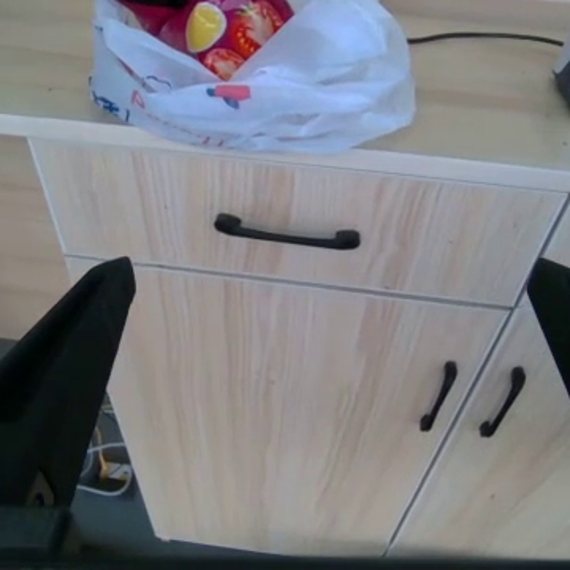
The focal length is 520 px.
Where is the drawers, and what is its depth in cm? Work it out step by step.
Pixel: (284, 189)
Opposite edges: (47, 196), (539, 250)
Span in the image = sqrt((539 - 47)^2 + (250 - 196)^2) = 495 px
Physical span ≈ 44.7 cm
Distance = focal length * physical span / span in the image = 520 * 44.7 / 495 = 47.0 cm
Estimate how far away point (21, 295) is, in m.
1.320
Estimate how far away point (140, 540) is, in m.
1.122
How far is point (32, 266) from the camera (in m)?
1.239
